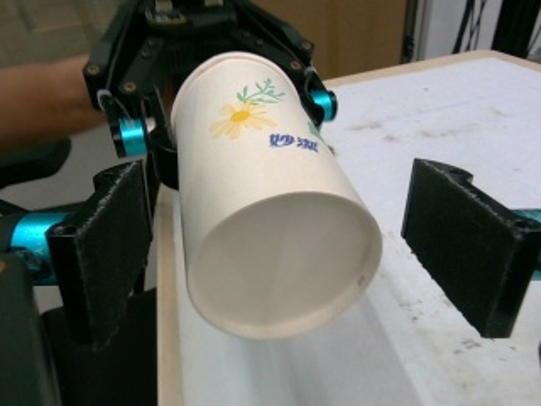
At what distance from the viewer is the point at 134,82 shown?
0.521 ft

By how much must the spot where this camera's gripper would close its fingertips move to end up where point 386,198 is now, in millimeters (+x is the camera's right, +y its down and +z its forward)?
(98, -10, 212)

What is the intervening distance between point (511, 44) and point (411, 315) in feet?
4.472

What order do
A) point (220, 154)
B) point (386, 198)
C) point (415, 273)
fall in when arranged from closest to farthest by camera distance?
point (220, 154), point (415, 273), point (386, 198)

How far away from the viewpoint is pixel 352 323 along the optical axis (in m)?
0.229

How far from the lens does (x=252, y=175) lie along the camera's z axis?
82 mm

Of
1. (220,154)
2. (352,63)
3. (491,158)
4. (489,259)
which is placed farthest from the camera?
(352,63)

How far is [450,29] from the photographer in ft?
5.915

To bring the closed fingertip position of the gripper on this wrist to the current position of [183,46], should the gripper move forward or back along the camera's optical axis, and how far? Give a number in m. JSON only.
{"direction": "forward", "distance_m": 0.080}

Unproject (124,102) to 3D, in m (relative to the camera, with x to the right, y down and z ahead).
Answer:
(-0.064, -0.044, 0.156)

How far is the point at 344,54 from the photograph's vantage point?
6.073 feet

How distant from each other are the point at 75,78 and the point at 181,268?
0.593ft

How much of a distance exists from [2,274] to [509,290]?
0.090 meters

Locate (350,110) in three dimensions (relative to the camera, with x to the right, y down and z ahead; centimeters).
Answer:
(10.3, -11.9, 48.0)

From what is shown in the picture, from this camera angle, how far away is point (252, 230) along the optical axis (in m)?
0.080

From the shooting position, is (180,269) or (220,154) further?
(180,269)

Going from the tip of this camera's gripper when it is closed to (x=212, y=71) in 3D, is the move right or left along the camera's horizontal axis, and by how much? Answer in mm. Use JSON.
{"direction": "left", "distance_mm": 23}

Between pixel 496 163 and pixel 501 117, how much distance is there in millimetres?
104

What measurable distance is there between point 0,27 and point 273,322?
2.375m

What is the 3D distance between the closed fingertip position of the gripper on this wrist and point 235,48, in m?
0.117

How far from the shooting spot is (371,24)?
1796mm

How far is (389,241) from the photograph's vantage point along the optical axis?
0.282 m

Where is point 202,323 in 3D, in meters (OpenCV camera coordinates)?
(-0.045, 0.079, 0.239)

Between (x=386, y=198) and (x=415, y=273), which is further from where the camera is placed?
(x=386, y=198)

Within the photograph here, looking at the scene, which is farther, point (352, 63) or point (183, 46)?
point (352, 63)

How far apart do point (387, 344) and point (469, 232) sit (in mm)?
163

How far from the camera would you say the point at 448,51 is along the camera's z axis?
73.18 inches
